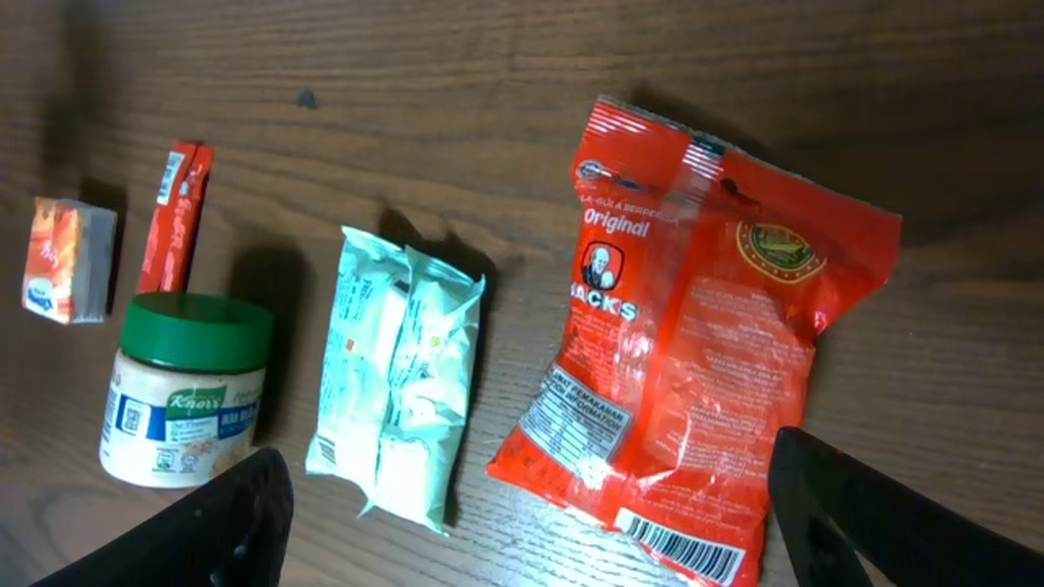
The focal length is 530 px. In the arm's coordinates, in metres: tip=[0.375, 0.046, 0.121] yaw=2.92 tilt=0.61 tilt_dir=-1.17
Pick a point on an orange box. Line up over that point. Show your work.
Orange box: at (70, 258)
Where the gripper would land: (621, 408)
Error right in the picture ≈ -0.343 m
Error up in the picture ≈ 0.066 m
Picture right, in the arm's axes = (cos(yaw), sin(yaw)) = (cos(2.92), sin(2.92)) = (-0.976, 0.220)
Picture up, in the arm's axes = (-sin(yaw), cos(yaw)) = (-0.220, -0.976)
Move = error right × picture right + error up × picture up = -0.343 × (-0.976, 0.220) + 0.066 × (-0.220, -0.976) = (0.320, -0.140) m
New position = tip + move = (0.375, 0.046) + (0.320, -0.140) = (0.695, -0.094) m
Length of the move = √(0.320² + (-0.140)²) = 0.349 m
Lined up before the move (within 0.02 m)? 0.349 ≥ 0.02, so no
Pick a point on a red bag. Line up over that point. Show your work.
Red bag: at (702, 359)
Where the gripper would land: (621, 408)
Error right in the picture ≈ 0.027 m
Error up in the picture ≈ 0.018 m
Picture right, in the arm's axes = (cos(yaw), sin(yaw)) = (cos(2.92), sin(2.92)) = (-0.976, 0.220)
Picture up, in the arm's axes = (-sin(yaw), cos(yaw)) = (-0.220, -0.976)
Move = error right × picture right + error up × picture up = 0.027 × (-0.976, 0.220) + 0.018 × (-0.220, -0.976) = (-0.030, -0.012) m
New position = tip + move = (0.375, 0.046) + (-0.030, -0.012) = (0.345, 0.034) m
Length of the move = √((-0.030)² + (-0.012)²) = 0.032 m
Lined up before the move (within 0.02 m)? 0.032 ≥ 0.02, so no
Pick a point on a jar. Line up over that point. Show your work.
Jar: at (181, 392)
Where the gripper would land: (621, 408)
Error right in the picture ≈ -0.197 m
Error up in the picture ≈ -0.004 m
Picture right, in the arm's axes = (cos(yaw), sin(yaw)) = (cos(2.92), sin(2.92)) = (-0.976, 0.220)
Picture up, in the arm's axes = (-sin(yaw), cos(yaw)) = (-0.220, -0.976)
Move = error right × picture right + error up × picture up = -0.197 × (-0.976, 0.220) + (-0.004) × (-0.220, -0.976) = (0.193, -0.039) m
New position = tip + move = (0.375, 0.046) + (0.193, -0.039) = (0.568, 0.007) m
Length of the move = √(0.193² + (-0.039)²) = 0.197 m
Lined up before the move (within 0.02 m)? 0.197 ≥ 0.02, so no
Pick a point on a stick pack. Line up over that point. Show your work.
Stick pack: at (172, 214)
Where the gripper would land: (621, 408)
Error right in the picture ≈ -0.280 m
Error up in the picture ≈ 0.093 m
Picture right, in the arm's axes = (cos(yaw), sin(yaw)) = (cos(2.92), sin(2.92)) = (-0.976, 0.220)
Picture up, in the arm's axes = (-sin(yaw), cos(yaw)) = (-0.220, -0.976)
Move = error right × picture right + error up × picture up = -0.280 × (-0.976, 0.220) + 0.093 × (-0.220, -0.976) = (0.253, -0.152) m
New position = tip + move = (0.375, 0.046) + (0.253, -0.152) = (0.628, -0.106) m
Length of the move = √(0.253² + (-0.152)²) = 0.295 m
Lined up before the move (within 0.02 m)? 0.295 ≥ 0.02, so no
